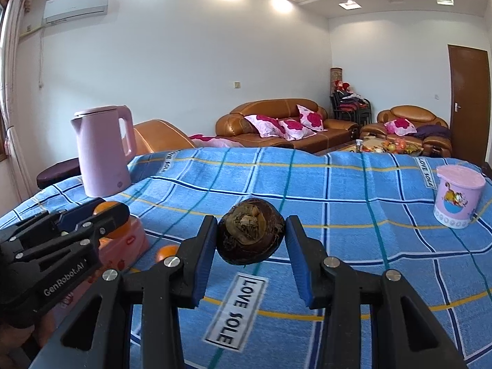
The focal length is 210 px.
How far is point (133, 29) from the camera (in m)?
1.758
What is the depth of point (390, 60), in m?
3.000
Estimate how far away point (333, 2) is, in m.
2.837
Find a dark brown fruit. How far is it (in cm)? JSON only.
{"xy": [251, 231], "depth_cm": 10.8}
